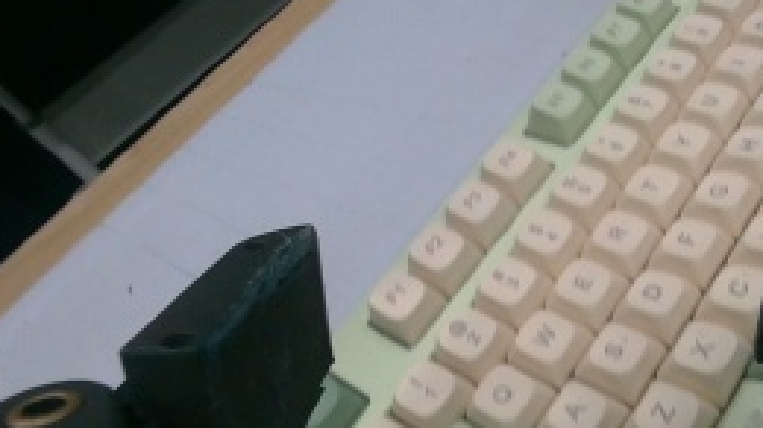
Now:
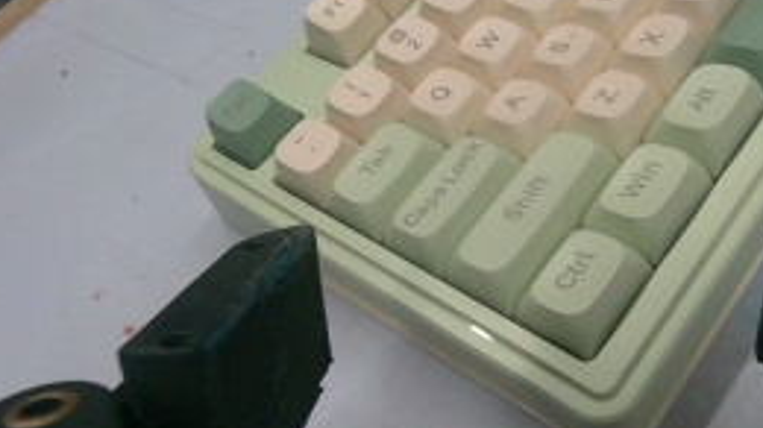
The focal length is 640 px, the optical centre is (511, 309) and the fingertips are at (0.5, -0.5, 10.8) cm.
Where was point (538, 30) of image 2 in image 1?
[591, 325]
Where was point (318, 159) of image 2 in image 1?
out of view
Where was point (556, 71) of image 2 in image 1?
[613, 379]
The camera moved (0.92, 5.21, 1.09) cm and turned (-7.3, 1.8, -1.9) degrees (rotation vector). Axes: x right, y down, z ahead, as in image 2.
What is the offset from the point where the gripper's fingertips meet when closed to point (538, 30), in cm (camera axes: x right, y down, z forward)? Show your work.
Match in image 1: (591, 325)
Lens distortion: small
Corrected for the turn = (591, 325) rotated by (7.3, -1.8, 1.9) degrees = (572, 246)
Disparity in y = 246 − 30 = 216 px
Pixels from centre = 246 − 309 = -63 px
Depth = (focal length × move down − pixels from centre × move ahead) / disparity = (640 × 5.21 − (-63) × 1.09) / 216 = (3334.4 − (-68.67)) / 216 = 3403.07 / 216 = 15.8 cm
Right of the camera = (x − centre x) × depth / focal length = (538 − 511) × 15.8 / 640 = 0.7 cm
Down from the camera = (y − centre y) × depth / focal length = (30 − 309) × 15.8 / 640 = -6.9 cm
Offset = (right, down, depth) − fingertips = (0.7, -6.9, 15.8) − (0.5, -0.5, 10.8) = (0.2, -6.4, 5.0) cm
Would the fingertips close on that exact spot? no
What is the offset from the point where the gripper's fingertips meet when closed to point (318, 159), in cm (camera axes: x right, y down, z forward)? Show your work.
Match in image 1: out of view, so can't triangulate
Depth by eye ≈ 14.9 cm
Right of the camera = (x − centre x) × depth / focal length = (318 − 511) × 14.9 / 640 = -4.5 cm
Down from the camera = (y − centre y) × depth / focal length = (159 − 309) × 14.9 / 640 = -3.5 cm
Offset = (right, down, depth) − fingertips = (-4.5, -3.5, 14.9) − (0.5, -0.5, 10.8) = (-5.0, -3.0, 4.1) cm
Would the fingertips close on that exact spot? no
